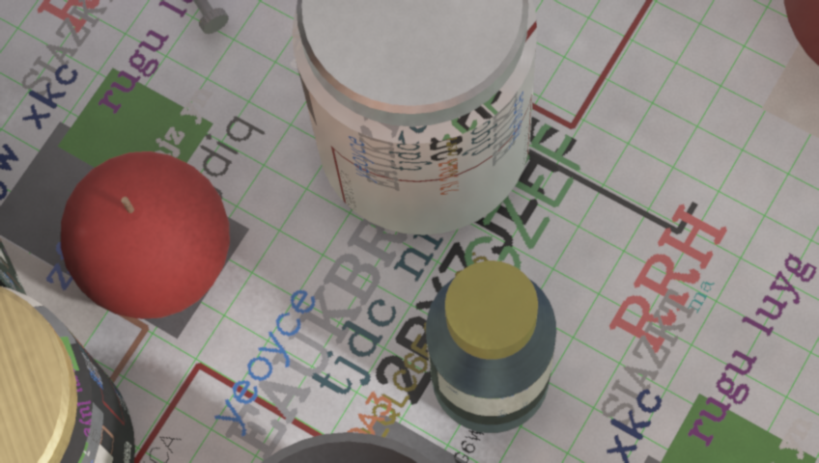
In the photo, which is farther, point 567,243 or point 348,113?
point 567,243

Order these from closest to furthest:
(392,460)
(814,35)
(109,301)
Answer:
(392,460) < (109,301) < (814,35)

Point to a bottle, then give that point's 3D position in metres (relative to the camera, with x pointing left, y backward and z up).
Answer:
(491, 346), at (-0.026, -0.558, -0.037)

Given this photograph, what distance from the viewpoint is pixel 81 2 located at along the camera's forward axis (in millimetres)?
709

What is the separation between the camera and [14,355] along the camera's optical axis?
55.8 centimetres

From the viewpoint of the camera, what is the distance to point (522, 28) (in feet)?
1.856

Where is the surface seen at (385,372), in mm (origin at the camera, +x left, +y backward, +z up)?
(9, -654, -53)

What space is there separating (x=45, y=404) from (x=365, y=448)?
0.103 metres

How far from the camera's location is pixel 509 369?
57.6cm

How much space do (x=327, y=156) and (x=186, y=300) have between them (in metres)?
0.074

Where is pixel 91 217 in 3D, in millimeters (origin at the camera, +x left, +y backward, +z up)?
(114, -621, 5)

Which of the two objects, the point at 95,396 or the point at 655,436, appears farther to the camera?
the point at 655,436

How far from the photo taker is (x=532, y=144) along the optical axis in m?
0.681

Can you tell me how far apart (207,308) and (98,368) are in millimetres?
69

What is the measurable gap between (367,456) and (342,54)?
0.131 meters

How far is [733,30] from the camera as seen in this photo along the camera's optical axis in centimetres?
69.3

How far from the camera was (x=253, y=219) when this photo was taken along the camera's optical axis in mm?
676

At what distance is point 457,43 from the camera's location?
1.850ft
